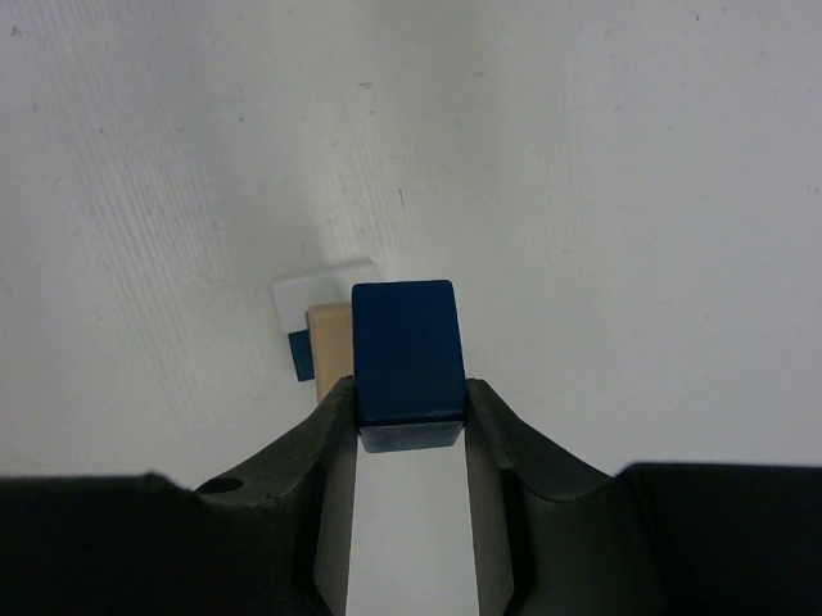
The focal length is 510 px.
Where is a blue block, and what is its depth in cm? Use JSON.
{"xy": [409, 371], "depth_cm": 13.3}
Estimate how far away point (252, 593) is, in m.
0.058
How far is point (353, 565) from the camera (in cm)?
34.5
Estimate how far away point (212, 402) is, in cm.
29.0
